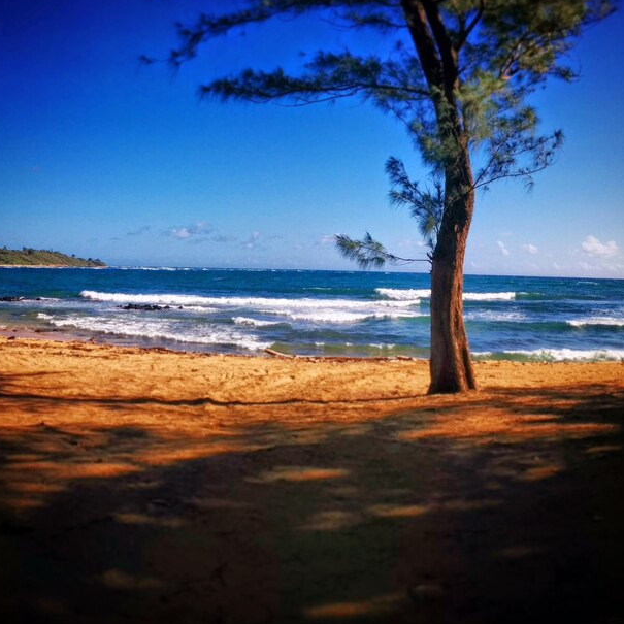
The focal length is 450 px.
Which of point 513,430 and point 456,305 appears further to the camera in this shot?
point 456,305

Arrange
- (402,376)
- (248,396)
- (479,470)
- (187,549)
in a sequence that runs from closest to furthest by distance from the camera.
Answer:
(187,549), (479,470), (248,396), (402,376)

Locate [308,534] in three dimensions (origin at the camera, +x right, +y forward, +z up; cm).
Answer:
(-2, 264, -129)

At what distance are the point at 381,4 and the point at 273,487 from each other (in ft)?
20.8

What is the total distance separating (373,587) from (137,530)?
1382 millimetres

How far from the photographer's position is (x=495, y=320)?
2254cm

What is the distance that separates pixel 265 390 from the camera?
26.0 ft

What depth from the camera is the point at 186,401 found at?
22.1 feet

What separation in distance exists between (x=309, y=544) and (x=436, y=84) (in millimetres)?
6058

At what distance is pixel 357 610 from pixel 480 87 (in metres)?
5.64

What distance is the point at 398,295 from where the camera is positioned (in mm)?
43724

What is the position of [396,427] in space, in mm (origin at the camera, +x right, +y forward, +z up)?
(880, 4718, -1201)

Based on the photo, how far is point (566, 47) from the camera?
628 centimetres

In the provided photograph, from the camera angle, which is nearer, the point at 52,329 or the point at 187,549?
the point at 187,549

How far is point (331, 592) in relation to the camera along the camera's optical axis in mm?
2150

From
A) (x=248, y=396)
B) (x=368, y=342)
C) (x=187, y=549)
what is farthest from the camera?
(x=368, y=342)

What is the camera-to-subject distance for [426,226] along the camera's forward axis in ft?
21.1

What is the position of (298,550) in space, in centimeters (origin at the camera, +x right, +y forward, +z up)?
(-7, 248, -130)

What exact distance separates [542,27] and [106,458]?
23.6 feet

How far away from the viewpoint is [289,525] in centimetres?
273

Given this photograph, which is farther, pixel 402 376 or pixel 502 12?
pixel 402 376

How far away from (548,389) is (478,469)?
430 centimetres

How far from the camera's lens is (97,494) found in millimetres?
3051
